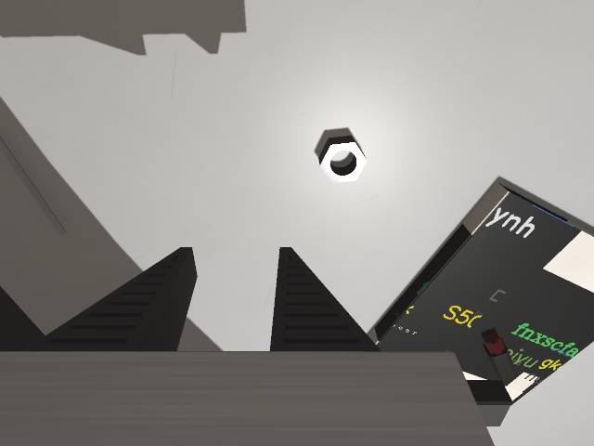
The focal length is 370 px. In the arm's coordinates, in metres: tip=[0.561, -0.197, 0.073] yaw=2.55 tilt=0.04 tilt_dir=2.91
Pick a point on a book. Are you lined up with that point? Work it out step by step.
Book: pixel (502, 293)
Spot straight below the gripper: (259, 138)
Gap right in the picture ≈ 0.183 m
Gap up in the picture ≈ -0.120 m
Picture right, in the arm's axes = (cos(yaw), sin(yaw)) = (cos(2.55), sin(2.55)) = (-0.830, 0.558)
Picture up, in the arm's axes = (-sin(yaw), cos(yaw)) = (-0.558, -0.830)
Move = gap right × picture right + gap up × picture up = 0.183 × (-0.830, 0.558) + (-0.120) × (-0.558, -0.830) = (-0.085, 0.202) m
New position = tip + move = (0.561, -0.197) + (-0.085, 0.202) = (0.476, 0.005) m
Length of the move = √((-0.085)² + 0.202²) = 0.219 m
Lined up (within 0.02 m)? 0.219 ≥ 0.02, so no
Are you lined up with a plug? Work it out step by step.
Plug: pixel (499, 358)
Spot straight below the gripper: (259, 138)
Gap right in the picture ≈ 0.191 m
Gap up in the picture ≈ -0.178 m
Picture right, in the arm's axes = (cos(yaw), sin(yaw)) = (cos(2.55), sin(2.55)) = (-0.830, 0.558)
Picture up, in the arm's axes = (-sin(yaw), cos(yaw)) = (-0.558, -0.830)
Move = gap right × picture right + gap up × picture up = 0.191 × (-0.830, 0.558) + (-0.178) × (-0.558, -0.830) = (-0.059, 0.254) m
New position = tip + move = (0.561, -0.197) + (-0.059, 0.254) = (0.502, 0.057) m
Length of the move = √((-0.059)² + 0.254²) = 0.261 m
Lined up (within 0.02 m)? 0.261 ≥ 0.02, so no
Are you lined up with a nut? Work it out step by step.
Nut: pixel (344, 171)
Spot straight below the gripper: (259, 138)
Gap right in the picture ≈ 0.055 m
Gap up in the picture ≈ -0.019 m
Picture right, in the arm's axes = (cos(yaw), sin(yaw)) = (cos(2.55), sin(2.55)) = (-0.830, 0.558)
Picture up, in the arm's axes = (-sin(yaw), cos(yaw)) = (-0.558, -0.830)
Move = gap right × picture right + gap up × picture up = 0.055 × (-0.830, 0.558) + (-0.019) × (-0.558, -0.830) = (-0.035, 0.046) m
New position = tip + move = (0.561, -0.197) + (-0.035, 0.046) = (0.526, -0.151) m
Length of the move = √((-0.035)² + 0.046²) = 0.058 m
Lined up (within 0.02 m)? 0.058 ≥ 0.02, so no
